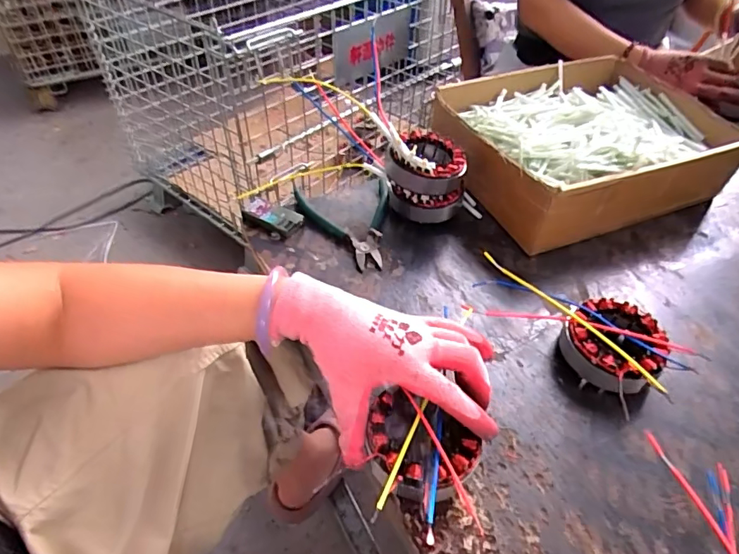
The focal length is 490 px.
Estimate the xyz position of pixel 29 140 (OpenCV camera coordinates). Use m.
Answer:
(-1.216, -0.490, 1.755)

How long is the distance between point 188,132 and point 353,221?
2.644 ft

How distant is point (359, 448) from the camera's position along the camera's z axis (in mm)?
357

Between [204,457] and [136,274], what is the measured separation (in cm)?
20.4

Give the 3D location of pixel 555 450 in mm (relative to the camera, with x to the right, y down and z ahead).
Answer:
(151, 140, 397)

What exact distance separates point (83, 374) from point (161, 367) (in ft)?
0.19

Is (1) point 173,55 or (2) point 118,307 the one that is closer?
(2) point 118,307

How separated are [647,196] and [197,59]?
2.987 ft

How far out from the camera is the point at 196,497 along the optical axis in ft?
1.59

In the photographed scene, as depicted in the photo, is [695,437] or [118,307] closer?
[118,307]

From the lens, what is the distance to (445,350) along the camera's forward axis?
1.204 ft

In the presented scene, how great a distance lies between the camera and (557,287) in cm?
52.6

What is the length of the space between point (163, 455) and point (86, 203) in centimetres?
141.7

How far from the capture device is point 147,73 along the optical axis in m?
1.18

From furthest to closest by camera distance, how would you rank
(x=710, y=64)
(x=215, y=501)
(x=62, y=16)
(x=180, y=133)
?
(x=62, y=16) → (x=180, y=133) → (x=710, y=64) → (x=215, y=501)

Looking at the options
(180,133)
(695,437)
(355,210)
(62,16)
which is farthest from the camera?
(62,16)

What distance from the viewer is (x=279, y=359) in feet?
1.68

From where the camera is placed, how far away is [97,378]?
39.0cm

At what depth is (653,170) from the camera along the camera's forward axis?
0.53 m

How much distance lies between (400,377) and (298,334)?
0.08m

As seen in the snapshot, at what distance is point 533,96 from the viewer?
2.147ft

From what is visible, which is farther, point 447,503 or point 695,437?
point 695,437

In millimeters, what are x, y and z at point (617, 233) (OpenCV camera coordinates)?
(293, -51, 579)
